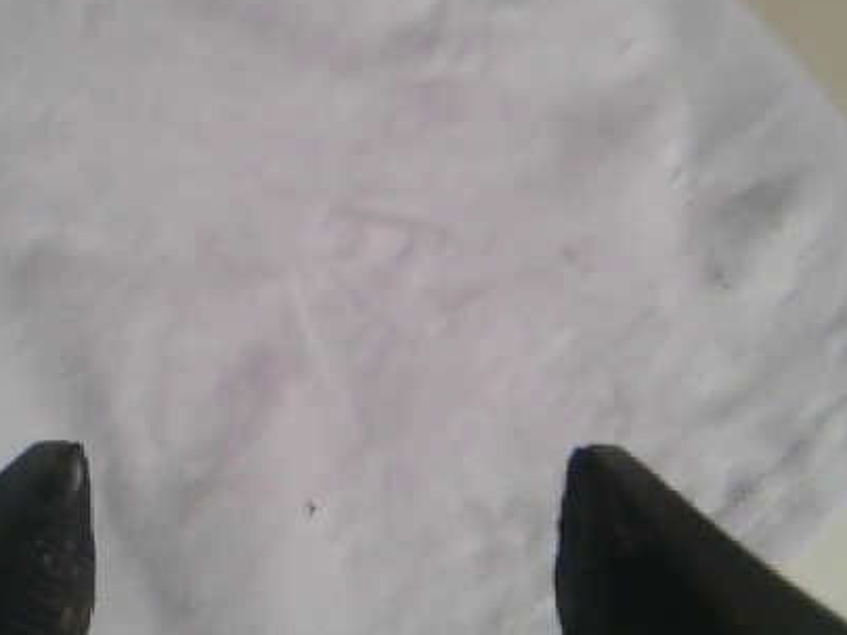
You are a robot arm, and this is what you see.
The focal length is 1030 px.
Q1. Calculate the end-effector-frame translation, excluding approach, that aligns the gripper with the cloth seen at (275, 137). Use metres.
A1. 0.009 m to the left, 0.015 m up

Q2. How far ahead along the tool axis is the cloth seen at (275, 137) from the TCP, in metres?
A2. about 0.109 m

